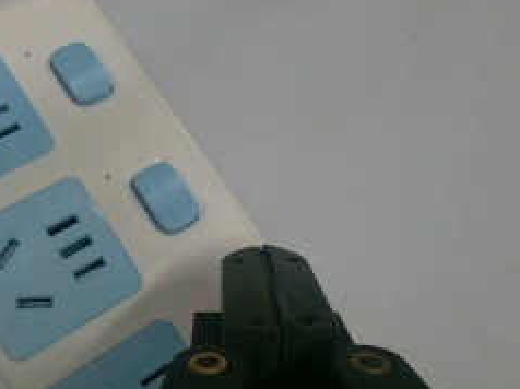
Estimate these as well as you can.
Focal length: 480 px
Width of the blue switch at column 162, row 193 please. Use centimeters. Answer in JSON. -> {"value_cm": 1.2}
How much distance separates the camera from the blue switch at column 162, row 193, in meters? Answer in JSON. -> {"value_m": 0.120}
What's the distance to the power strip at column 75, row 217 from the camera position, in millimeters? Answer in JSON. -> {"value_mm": 115}
